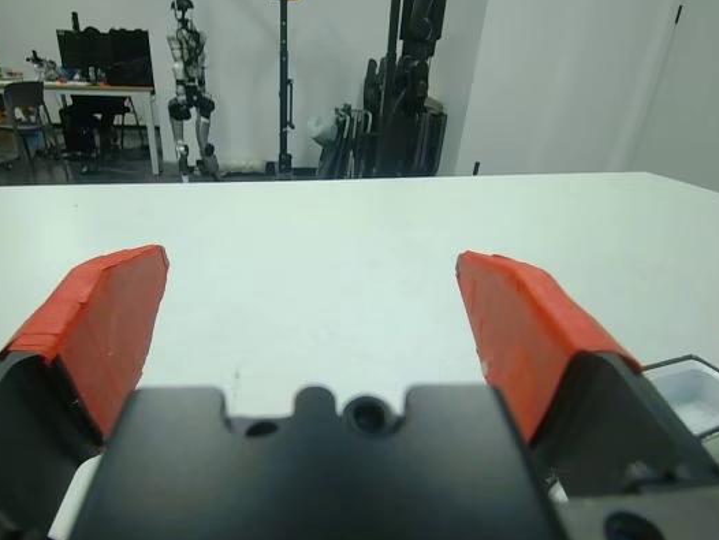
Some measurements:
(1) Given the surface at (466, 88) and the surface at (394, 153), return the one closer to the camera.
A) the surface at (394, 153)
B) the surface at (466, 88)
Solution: A
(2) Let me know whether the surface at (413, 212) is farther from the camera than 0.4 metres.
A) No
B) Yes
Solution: B
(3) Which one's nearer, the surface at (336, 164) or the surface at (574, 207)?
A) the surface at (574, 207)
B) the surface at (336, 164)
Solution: A
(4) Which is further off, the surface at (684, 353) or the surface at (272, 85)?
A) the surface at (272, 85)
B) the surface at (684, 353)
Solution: A
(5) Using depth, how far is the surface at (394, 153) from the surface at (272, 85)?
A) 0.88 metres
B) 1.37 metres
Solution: A
